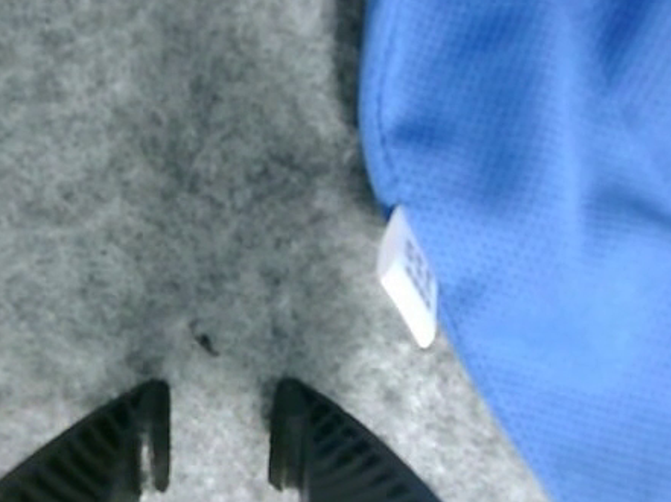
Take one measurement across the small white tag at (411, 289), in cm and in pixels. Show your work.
Real size ≈ 1.9 cm
Opposite edges: (385, 232), (434, 338)
Size in the image = √((434 − 385)² + (338 − 232)²) = 117 px
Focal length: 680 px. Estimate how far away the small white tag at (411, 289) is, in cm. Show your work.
Depth = focal length × real size ÷ size in the image = 680 × 1.9 ÷ 117 = 11.0 cm
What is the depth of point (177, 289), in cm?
11.7
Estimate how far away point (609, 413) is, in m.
0.120
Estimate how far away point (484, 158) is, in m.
0.112
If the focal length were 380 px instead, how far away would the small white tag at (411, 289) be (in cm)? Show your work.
Depth = focal length × real size ÷ size in the image = 380 × 1.9 ÷ 117 = 6.2 cm
